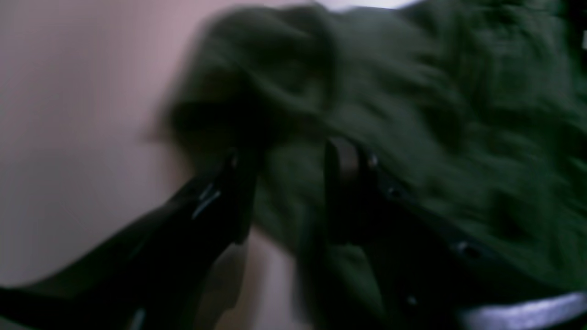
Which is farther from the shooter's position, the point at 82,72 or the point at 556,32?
the point at 556,32

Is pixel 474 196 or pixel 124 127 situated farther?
pixel 474 196

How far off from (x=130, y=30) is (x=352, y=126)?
132 mm

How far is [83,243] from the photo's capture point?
0.347 ft

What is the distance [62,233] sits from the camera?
0.10 metres

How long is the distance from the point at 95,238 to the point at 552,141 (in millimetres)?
339

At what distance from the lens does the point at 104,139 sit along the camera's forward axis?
117mm

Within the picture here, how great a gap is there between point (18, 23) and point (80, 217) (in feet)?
0.32

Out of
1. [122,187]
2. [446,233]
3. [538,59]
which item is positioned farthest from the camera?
[538,59]

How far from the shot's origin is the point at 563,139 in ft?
0.73

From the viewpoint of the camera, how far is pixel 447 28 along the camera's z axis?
7.99 inches

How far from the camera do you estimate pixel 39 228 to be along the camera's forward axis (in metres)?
0.10

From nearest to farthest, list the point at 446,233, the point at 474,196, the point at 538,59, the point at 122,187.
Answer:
the point at 446,233 → the point at 122,187 → the point at 474,196 → the point at 538,59

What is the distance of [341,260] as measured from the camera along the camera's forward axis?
12.8 centimetres

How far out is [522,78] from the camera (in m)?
0.22

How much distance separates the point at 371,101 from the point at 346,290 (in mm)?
112

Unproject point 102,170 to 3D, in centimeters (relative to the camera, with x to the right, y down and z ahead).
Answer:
(-9.0, 0.1, 11.4)

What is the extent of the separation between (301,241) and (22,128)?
13.6cm

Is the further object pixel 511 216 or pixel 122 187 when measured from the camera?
pixel 511 216

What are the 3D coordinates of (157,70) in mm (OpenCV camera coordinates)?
(-75, -52, 131)

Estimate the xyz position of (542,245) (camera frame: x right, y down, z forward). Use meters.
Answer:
(0.186, 0.059, 0.187)

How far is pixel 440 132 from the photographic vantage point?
0.599 feet

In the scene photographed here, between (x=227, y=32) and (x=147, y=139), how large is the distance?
6.9cm
